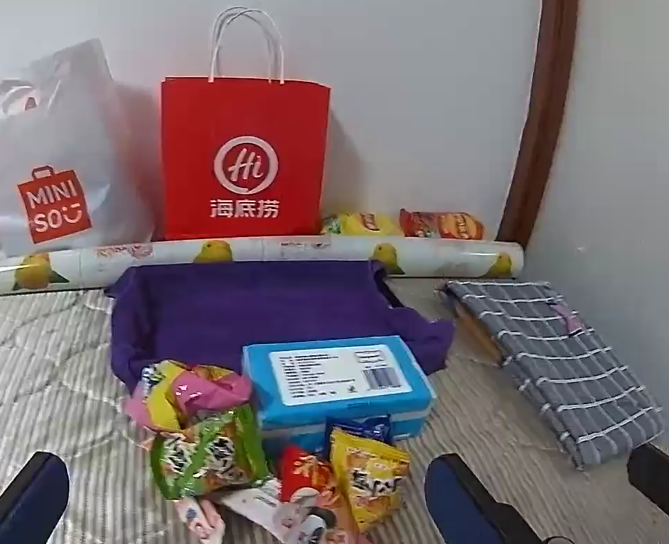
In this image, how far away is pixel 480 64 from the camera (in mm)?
711

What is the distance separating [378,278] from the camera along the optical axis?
0.593m

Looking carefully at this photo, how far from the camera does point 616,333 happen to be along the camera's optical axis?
64.9 centimetres

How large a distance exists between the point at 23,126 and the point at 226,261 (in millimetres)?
322

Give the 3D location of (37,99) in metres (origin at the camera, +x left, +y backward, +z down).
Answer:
(0.328, -0.384, -0.219)

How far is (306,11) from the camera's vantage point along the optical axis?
581 mm

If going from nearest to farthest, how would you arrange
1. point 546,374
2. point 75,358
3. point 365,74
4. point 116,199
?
point 75,358 → point 546,374 → point 116,199 → point 365,74

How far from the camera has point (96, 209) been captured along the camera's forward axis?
0.492 metres

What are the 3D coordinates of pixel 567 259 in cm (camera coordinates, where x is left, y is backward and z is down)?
(-46.9, -76.9, -4.1)

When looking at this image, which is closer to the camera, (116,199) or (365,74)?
(116,199)

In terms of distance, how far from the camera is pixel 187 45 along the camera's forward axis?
55.1 cm

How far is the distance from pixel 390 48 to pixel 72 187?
1.762 ft

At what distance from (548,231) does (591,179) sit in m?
0.159

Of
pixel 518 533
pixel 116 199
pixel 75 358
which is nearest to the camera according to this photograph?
pixel 518 533

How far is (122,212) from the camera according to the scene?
52.6cm

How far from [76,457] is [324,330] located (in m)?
0.312

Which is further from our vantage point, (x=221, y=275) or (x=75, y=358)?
(x=221, y=275)

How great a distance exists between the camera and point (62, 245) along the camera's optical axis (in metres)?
0.488

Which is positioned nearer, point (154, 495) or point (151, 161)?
point (154, 495)

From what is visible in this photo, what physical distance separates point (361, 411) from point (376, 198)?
52.0 centimetres

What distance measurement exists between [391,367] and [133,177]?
420 mm

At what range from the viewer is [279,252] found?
582mm

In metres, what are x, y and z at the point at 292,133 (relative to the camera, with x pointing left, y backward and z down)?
(0.051, -0.565, -0.190)
